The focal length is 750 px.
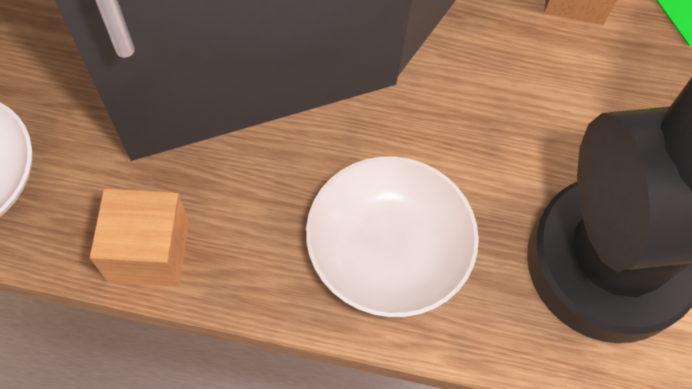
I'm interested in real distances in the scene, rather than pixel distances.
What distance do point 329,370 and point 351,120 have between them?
0.850m

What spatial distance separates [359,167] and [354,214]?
0.038 meters

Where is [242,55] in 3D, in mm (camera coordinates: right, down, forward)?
(-74, -99, 536)

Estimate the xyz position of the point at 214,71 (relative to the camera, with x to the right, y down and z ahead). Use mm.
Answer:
(-95, -89, 541)

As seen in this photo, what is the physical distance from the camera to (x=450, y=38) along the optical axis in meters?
0.677

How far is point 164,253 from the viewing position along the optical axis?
524 mm

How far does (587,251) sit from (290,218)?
0.225m

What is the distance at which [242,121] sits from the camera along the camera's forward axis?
24.24 inches

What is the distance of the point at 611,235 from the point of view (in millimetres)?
457

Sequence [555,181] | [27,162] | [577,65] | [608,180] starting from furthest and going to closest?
[577,65] > [555,181] > [27,162] > [608,180]

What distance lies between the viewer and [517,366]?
0.555 meters

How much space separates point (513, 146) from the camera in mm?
633

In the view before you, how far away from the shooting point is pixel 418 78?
2.160ft

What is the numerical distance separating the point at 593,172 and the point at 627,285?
0.102 meters

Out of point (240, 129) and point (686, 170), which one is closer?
point (686, 170)

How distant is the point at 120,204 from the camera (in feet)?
1.765

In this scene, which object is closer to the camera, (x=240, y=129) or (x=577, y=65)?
(x=240, y=129)
